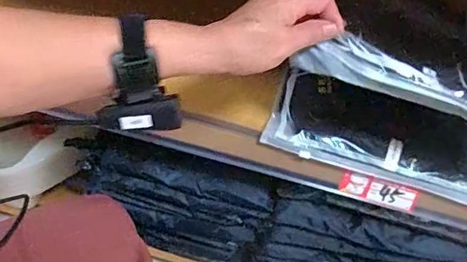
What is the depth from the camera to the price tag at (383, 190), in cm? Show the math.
Edge pixels: (339, 181), (416, 202)
Actual size across the view ~ 9.3 cm
Apparent size = sqrt((416 - 339)**2 + (202 - 181)**2) = 80 px
Focal length ~ 460 px
Depth = focal length * actual size / apparent size = 460 * 9.3 / 80 = 53.5 cm
